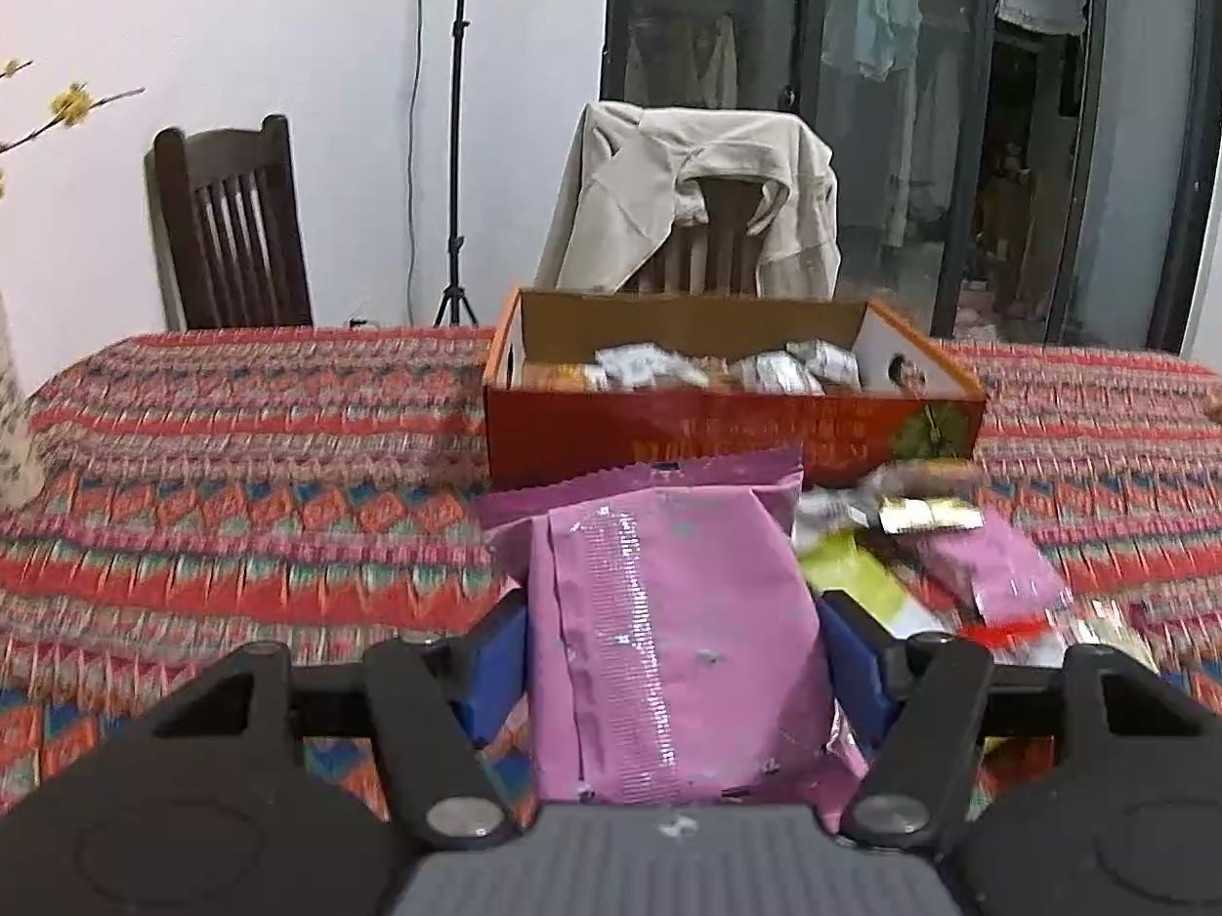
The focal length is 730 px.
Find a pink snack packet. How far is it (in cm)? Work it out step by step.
Position in the image: (678, 635)
Opposite edges: (529, 684), (817, 624)
Span in the image = sqrt((817 - 529)^2 + (684 - 624)^2) = 294 px
Actual span ≈ 5.3 cm
Depth = focal length * actual span / span in the image = 730 * 5.3 / 294 = 13.2 cm
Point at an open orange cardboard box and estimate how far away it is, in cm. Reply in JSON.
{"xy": [737, 430], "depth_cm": 42.6}
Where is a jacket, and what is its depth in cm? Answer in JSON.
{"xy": [690, 197], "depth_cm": 127.7}
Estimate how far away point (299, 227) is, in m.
1.027
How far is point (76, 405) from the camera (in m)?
0.458
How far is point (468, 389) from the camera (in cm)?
55.4
